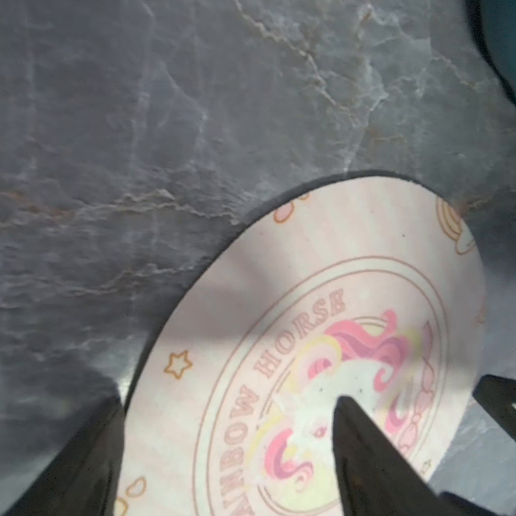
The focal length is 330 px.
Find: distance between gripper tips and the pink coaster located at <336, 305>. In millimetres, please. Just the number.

54

